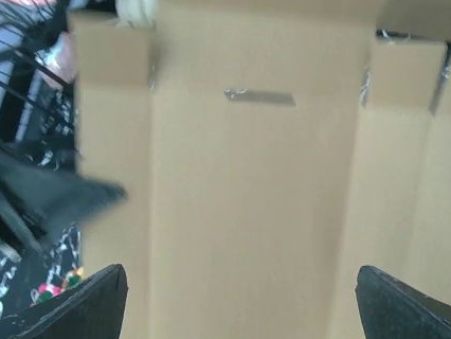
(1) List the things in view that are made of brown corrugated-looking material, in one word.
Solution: Cardboard
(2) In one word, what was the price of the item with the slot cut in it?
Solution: Unknown
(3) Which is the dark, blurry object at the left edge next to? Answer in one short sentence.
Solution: It is next to the brown cardboard.
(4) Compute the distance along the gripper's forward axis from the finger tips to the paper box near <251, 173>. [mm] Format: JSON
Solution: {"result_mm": 186}
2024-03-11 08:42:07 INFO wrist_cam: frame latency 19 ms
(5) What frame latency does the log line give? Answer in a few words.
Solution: 19 ms
